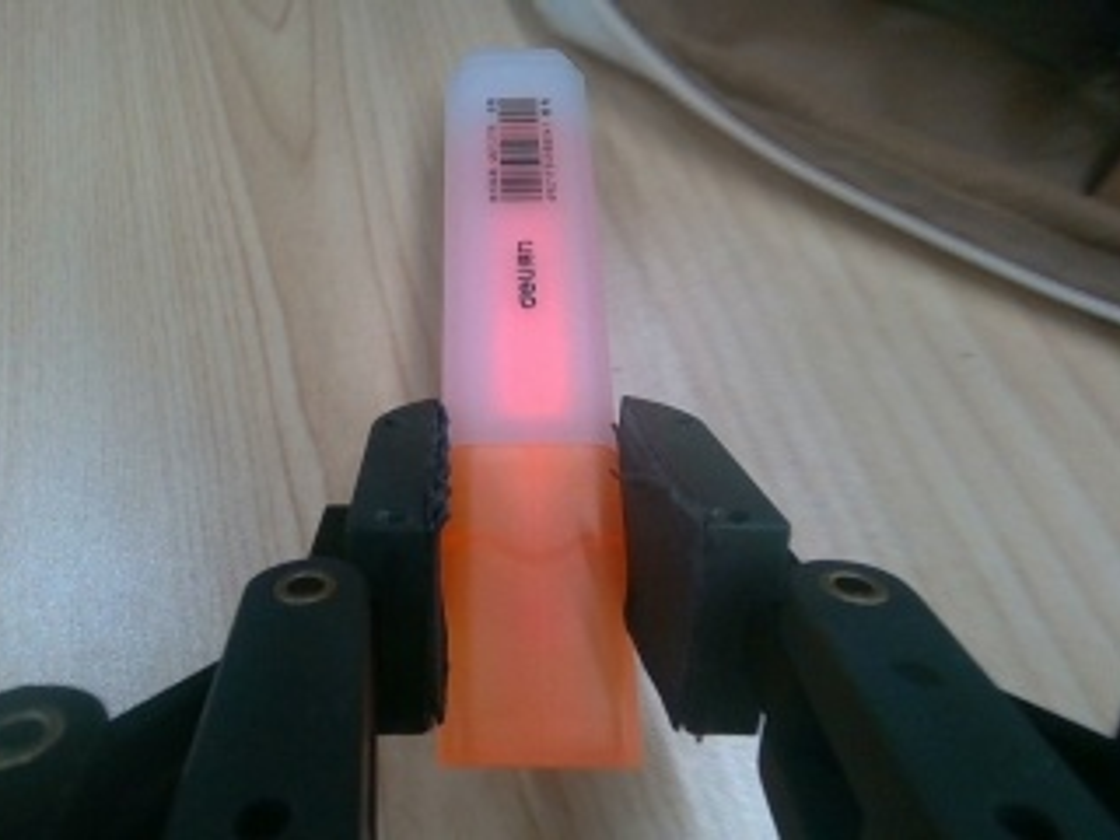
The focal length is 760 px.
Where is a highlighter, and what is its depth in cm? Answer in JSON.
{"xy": [540, 691], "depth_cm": 7.3}
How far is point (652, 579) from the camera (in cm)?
7.6
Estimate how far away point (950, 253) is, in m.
0.14
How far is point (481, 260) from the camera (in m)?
0.11
